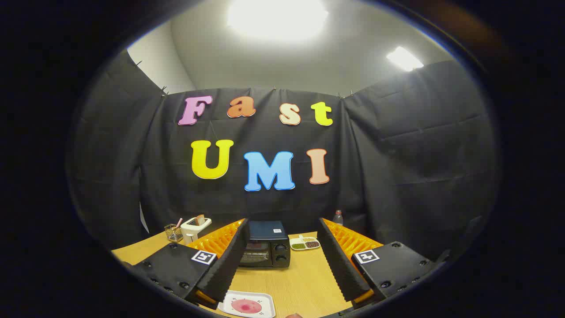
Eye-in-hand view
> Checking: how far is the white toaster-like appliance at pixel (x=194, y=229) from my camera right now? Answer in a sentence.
The range from the camera to the white toaster-like appliance at pixel (x=194, y=229) is 48.6 centimeters.
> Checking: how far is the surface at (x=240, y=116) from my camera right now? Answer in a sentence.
The range from the camera to the surface at (x=240, y=116) is 105.9 centimeters.
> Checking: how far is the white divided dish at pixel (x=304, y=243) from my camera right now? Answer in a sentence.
The range from the camera to the white divided dish at pixel (x=304, y=243) is 66.3 centimeters.
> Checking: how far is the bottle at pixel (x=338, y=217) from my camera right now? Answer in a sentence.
The range from the camera to the bottle at pixel (x=338, y=217) is 68.2 centimeters.
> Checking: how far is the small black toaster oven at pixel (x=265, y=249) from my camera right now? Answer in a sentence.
The range from the camera to the small black toaster oven at pixel (x=265, y=249) is 41.3 centimeters.
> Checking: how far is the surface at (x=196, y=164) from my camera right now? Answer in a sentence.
The range from the camera to the surface at (x=196, y=164) is 87.9 centimeters.
